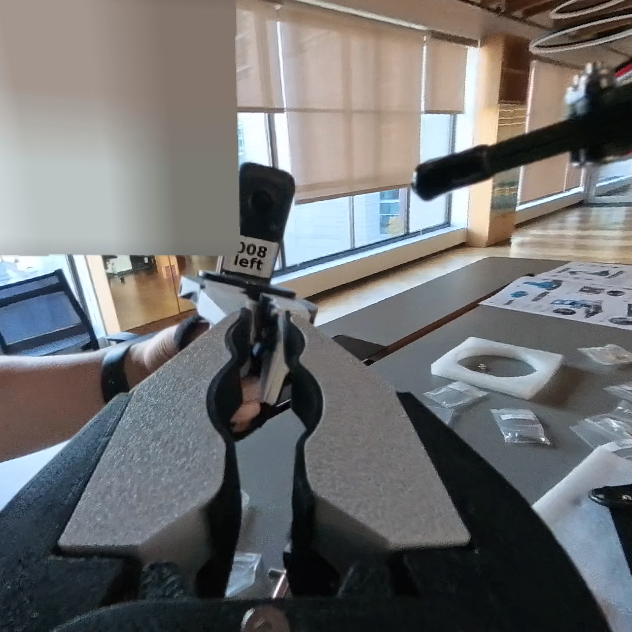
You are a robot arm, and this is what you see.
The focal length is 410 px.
Q: Distance of the worktop @ (524,466) from the lens in cm? Roughly is fine. Write numbers in words.
A: Thirty-eight centimetres.
Q: Of point (168,312) and point (618,593), which one is farther from the camera?
A: Point (168,312).
Q: What's the camera depth reading for point (186,426) in cm? Roughly is fine. Write numbers in words.
A: Eight centimetres.
